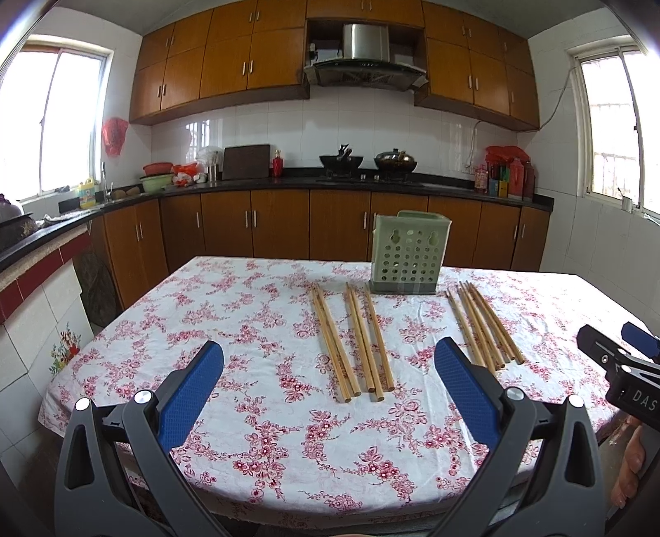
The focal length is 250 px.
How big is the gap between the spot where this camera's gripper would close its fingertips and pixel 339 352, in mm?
175

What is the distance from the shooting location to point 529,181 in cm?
152.8

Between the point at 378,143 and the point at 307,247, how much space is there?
1046 mm

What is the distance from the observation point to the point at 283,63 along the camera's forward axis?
1316 mm

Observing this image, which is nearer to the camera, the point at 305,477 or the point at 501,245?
the point at 305,477

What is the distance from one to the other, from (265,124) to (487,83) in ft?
6.028

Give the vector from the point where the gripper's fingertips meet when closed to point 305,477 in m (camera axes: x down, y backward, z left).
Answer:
(0.126, -0.016, 0.018)

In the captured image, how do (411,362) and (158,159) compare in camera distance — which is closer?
(411,362)

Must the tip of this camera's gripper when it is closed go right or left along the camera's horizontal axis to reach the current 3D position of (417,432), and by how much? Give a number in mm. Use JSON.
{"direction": "right", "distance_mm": 80}

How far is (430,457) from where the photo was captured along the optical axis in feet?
0.519

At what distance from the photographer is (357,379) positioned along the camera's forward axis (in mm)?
254

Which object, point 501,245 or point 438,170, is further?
point 438,170

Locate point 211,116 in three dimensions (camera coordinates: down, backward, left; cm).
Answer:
(-133.9, -177.6, 103.8)

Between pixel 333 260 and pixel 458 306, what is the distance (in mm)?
1261

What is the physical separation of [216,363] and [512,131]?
273.4 centimetres

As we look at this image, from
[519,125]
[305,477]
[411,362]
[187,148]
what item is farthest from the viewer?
[187,148]

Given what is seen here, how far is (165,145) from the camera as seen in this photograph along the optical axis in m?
1.866

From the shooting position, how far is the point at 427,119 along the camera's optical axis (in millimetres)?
1742

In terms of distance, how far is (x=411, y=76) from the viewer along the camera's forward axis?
52.06 inches

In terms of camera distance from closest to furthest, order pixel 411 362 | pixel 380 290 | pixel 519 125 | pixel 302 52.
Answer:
1. pixel 411 362
2. pixel 380 290
3. pixel 302 52
4. pixel 519 125

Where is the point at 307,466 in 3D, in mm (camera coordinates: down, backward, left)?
(156, -156, 17)

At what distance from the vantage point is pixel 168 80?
1315 millimetres

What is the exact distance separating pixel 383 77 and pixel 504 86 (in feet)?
3.337

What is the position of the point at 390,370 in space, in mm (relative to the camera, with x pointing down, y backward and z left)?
(114, -264, -68)

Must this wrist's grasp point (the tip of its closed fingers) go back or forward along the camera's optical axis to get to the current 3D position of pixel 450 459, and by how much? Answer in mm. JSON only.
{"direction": "forward", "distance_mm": 22}

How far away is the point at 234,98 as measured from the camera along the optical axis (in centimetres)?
154.5

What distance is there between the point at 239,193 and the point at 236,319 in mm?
1321
